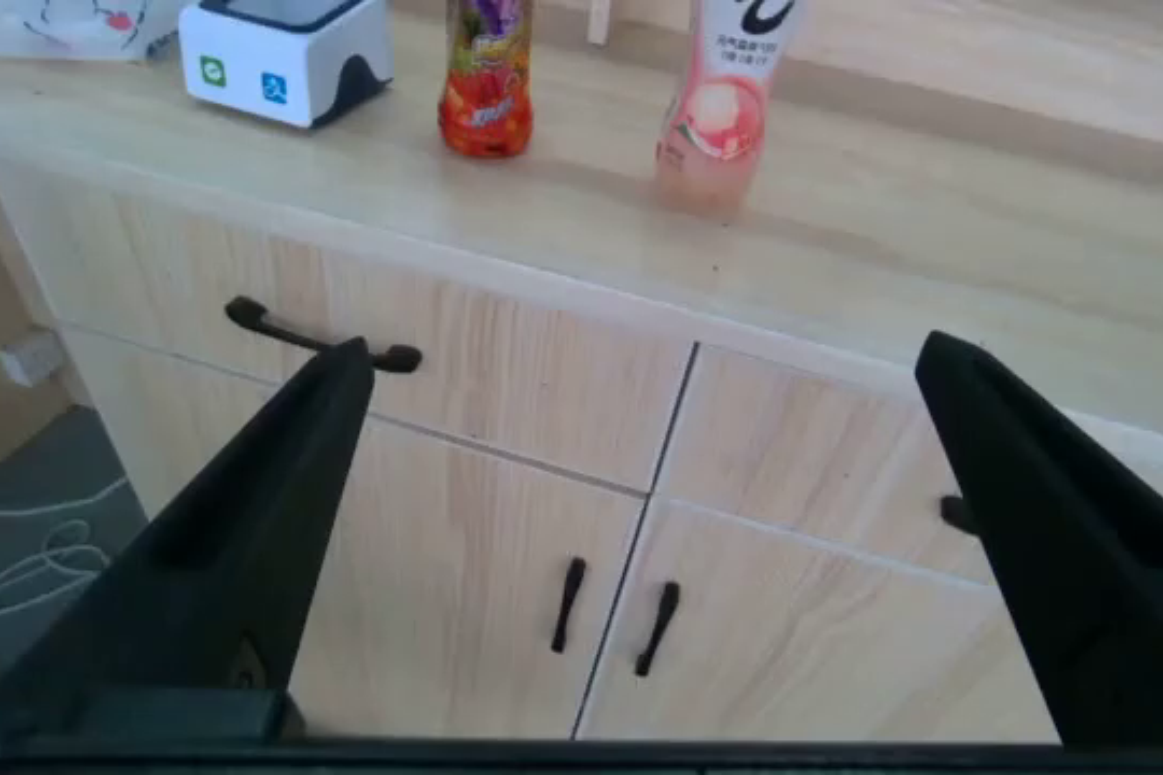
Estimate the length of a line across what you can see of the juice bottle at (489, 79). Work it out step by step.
Physical size ≈ 5.4 cm
Edges: (445, 78), (531, 80)
Size in the image = √((531 − 445)² + (80 − 78)²) = 86 px
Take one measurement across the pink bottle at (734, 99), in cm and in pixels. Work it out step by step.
Physical size ≈ 4.9 cm
Edges: (682, 84), (765, 108)
Size in the image = √((765 − 682)² + (108 − 84)²) = 86 px
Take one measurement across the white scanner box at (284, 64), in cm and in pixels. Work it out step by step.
Physical size ≈ 13.8 cm
Edges: (181, 64), (393, 64)
Size in the image = 393 − 181 = 212 px
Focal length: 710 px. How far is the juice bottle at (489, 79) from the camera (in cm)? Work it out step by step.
Distance = focal length × physical size / size in the image = 710 × 5.4 / 86 = 44.6 cm
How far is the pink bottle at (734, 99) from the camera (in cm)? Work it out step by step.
Distance = focal length × physical size / size in the image = 710 × 4.9 / 86 = 40.5 cm
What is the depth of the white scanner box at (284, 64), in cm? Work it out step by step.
Distance = focal length × physical size / size in the image = 710 × 13.8 / 212 = 46.2 cm
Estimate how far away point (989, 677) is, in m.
0.53
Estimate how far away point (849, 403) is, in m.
0.39
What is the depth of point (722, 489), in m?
0.46
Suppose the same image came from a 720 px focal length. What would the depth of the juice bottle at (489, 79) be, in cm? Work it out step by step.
Distance = focal length × physical size / size in the image = 720 × 5.4 / 86 = 45.2 cm
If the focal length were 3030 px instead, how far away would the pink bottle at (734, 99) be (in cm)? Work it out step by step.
Distance = focal length × physical size / size in the image = 3030 × 4.9 / 86 = 172.6 cm
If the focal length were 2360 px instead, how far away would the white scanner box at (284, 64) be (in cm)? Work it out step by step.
Distance = focal length × physical size / size in the image = 2360 × 13.8 / 212 = 153.6 cm
